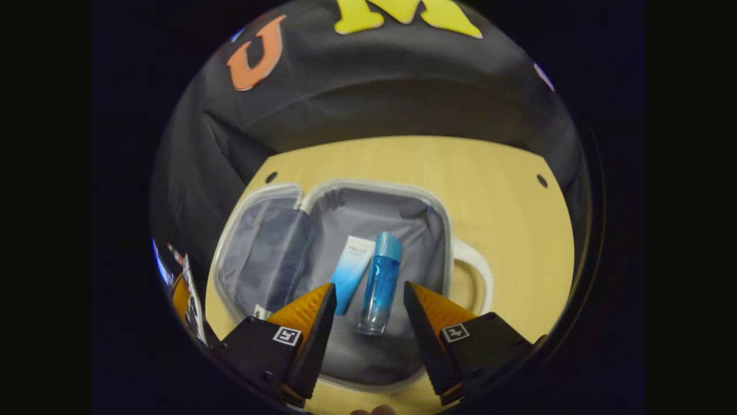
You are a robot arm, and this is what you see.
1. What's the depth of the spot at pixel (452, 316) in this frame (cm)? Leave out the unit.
9.0
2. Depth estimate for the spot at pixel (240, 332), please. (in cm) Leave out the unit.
6.3
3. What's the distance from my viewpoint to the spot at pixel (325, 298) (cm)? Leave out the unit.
12.3
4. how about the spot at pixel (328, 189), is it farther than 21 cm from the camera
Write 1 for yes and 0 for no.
1
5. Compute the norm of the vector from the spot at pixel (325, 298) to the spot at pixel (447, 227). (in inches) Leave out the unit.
6.1
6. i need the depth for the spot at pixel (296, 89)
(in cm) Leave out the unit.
38.1
